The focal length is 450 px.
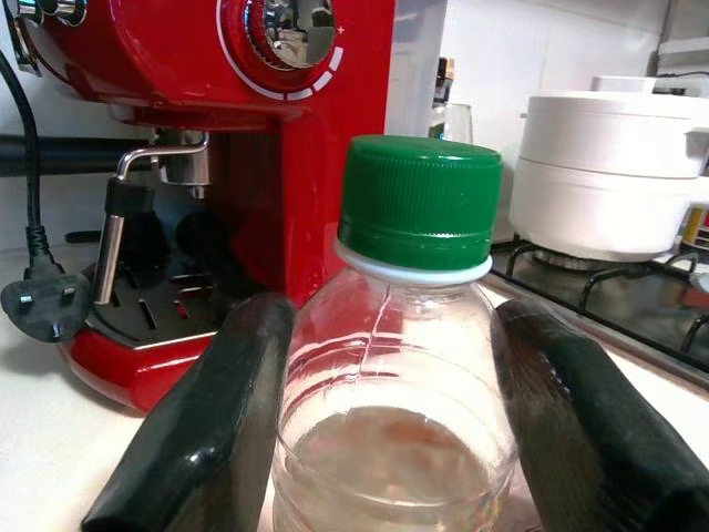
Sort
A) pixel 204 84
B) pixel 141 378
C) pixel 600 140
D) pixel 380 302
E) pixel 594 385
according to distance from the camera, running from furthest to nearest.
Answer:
pixel 600 140
pixel 141 378
pixel 204 84
pixel 380 302
pixel 594 385

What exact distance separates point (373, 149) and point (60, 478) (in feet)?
0.84

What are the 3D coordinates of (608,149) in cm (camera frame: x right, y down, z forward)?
(24.6, -11.5, 44.3)

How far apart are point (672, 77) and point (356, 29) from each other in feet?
2.77

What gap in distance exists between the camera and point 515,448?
0.299 ft

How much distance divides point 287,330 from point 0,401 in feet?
0.95

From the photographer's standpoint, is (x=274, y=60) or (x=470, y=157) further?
(x=274, y=60)

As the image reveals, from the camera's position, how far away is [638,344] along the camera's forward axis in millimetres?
382

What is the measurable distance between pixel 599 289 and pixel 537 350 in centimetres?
43.4

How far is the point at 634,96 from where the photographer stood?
0.42 metres

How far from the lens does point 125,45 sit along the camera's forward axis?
7.29 inches

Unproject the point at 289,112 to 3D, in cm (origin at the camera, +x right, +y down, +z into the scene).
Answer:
(-3.7, -8.1, 24.0)

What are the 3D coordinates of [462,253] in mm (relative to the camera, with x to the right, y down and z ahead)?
(18, -2, 78)

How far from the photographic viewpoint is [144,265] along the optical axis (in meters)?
0.37

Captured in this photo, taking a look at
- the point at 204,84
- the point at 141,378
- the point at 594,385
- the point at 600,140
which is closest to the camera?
the point at 594,385

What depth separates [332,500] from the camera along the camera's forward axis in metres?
0.11

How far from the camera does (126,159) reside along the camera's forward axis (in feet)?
0.80

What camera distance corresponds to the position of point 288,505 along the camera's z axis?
11.3 cm

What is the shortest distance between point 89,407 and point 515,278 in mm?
401

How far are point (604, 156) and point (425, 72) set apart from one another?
0.821 feet

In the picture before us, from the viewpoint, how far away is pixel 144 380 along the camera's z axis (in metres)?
0.26

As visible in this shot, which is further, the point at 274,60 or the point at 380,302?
the point at 274,60

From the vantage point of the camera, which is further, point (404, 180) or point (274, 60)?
point (274, 60)
